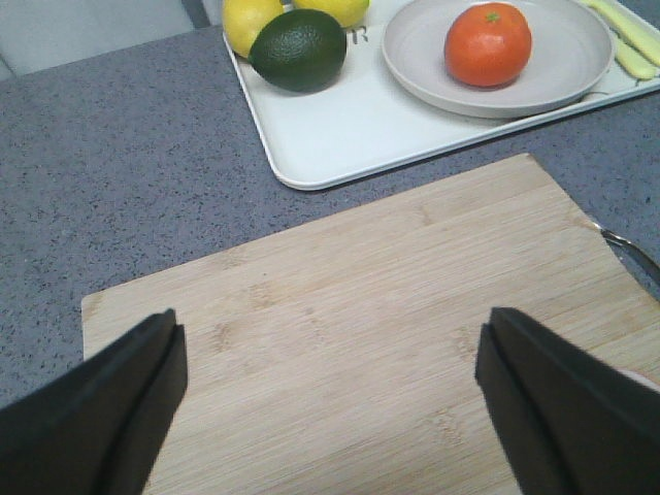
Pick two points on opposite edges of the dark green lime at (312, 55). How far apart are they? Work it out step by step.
True size ≈ 7.4 cm
Endpoints: (262, 30), (340, 69)
Size in pixels = sqrt((340 - 262)^2 + (69 - 30)^2) = 87 px
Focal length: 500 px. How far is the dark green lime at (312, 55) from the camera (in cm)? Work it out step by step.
Depth = focal length * true size / size in pixels = 500 * 7.4 / 87 = 42.5 cm
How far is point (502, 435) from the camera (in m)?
0.11
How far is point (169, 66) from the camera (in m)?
0.52
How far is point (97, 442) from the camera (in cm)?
8.2
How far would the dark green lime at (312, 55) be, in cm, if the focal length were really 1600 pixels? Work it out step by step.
Depth = focal length * true size / size in pixels = 1600 * 7.4 / 87 = 136.1 cm
